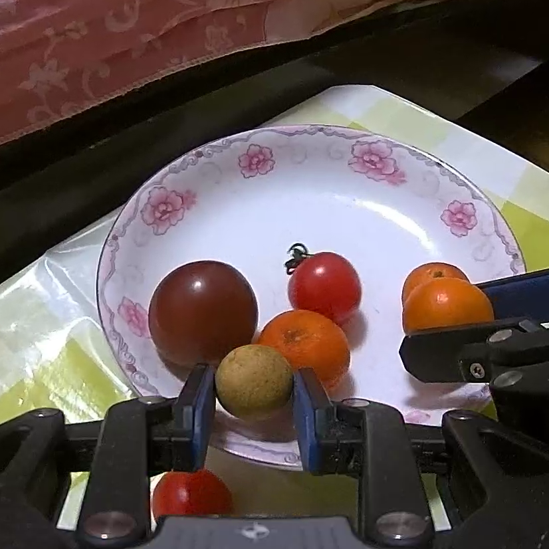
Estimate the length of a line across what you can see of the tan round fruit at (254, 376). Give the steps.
Real size ≈ 2.4 cm
Edges: (254, 344), (254, 420)
Apparent size = 420 − 344 = 76 px
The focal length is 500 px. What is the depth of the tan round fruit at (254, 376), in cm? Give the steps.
Distance from the camera = focal length × real size ÷ apparent size = 500 × 2.4 ÷ 76 = 15.8 cm
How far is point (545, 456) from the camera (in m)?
0.072
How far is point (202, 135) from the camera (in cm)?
28.8
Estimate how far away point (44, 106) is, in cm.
22.6
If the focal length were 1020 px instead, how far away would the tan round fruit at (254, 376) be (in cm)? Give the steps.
Distance from the camera = focal length × real size ÷ apparent size = 1020 × 2.4 ÷ 76 = 32.2 cm
